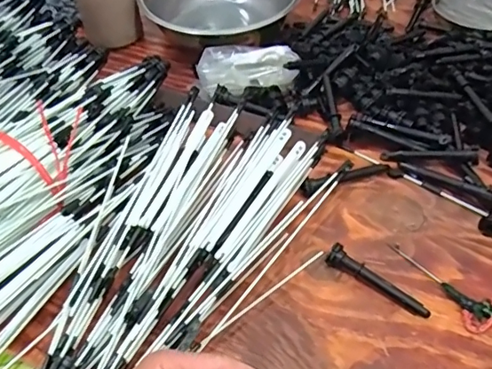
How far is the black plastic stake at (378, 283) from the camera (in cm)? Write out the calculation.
Edges: (331, 247), (427, 318)
Real size: about 10.0 cm
Apparent size = sqrt((427 - 331)^2 + (318 - 247)^2) = 119 px
Focal length: about 520 px
Depth = focal length * real size / apparent size = 520 * 10.0 / 119 = 43.7 cm
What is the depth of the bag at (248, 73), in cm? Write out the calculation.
Edges: (195, 68), (299, 58)
Real size: about 12.6 cm
Apparent size = sqrt((299 - 195)^2 + (68 - 58)^2) = 104 px
Depth = focal length * real size / apparent size = 520 * 12.6 / 104 = 63.0 cm
